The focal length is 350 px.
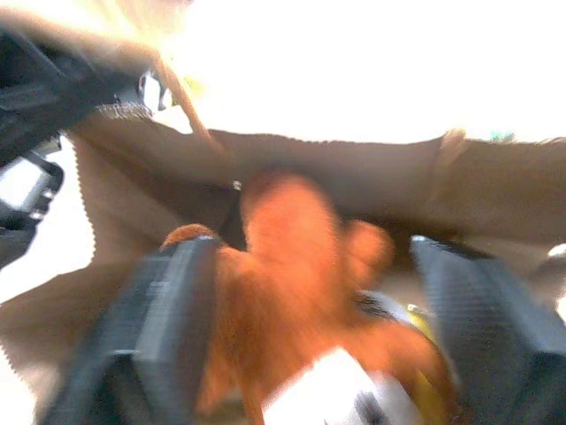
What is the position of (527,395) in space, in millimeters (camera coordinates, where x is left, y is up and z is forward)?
(-44, -33, 62)

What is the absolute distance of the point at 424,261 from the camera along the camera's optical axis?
9.8 cm

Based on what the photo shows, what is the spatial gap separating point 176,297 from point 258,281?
0.165ft

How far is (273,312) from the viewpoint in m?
0.107

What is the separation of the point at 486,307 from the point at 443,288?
0.018 m

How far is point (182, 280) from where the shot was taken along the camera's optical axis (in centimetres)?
7.0

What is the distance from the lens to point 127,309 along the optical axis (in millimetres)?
63

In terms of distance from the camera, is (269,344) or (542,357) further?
(269,344)

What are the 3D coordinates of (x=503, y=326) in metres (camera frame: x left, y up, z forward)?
(-0.042, -0.021, 0.064)

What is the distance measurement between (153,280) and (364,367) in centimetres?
6.2

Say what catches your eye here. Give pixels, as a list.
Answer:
- plain brown kraft paper bag (353, 178)

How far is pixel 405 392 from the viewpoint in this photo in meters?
0.090

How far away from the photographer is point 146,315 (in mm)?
62

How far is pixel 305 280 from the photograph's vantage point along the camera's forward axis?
11.3cm

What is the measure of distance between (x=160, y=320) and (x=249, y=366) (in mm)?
51

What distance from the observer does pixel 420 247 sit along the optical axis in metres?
0.100

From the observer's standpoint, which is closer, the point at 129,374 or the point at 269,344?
the point at 129,374
